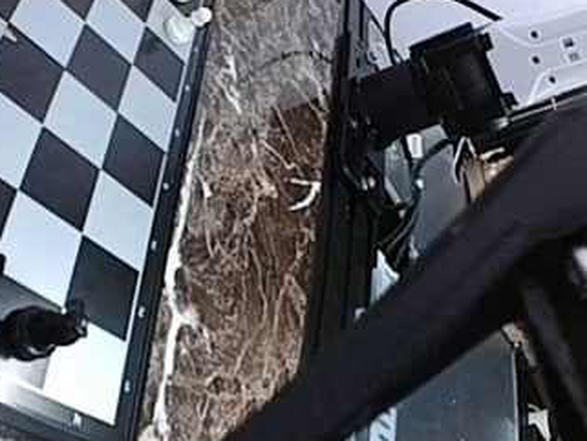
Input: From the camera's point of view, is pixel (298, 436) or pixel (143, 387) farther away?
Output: Pixel (143, 387)
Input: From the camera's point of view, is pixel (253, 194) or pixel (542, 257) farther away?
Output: Pixel (253, 194)
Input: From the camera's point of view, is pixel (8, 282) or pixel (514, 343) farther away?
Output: Pixel (514, 343)
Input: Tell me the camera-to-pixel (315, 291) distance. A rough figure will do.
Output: Roughly 40cm
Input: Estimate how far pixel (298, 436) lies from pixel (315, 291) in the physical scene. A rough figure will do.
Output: Roughly 32cm
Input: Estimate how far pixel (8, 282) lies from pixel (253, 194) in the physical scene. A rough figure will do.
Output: Roughly 19cm
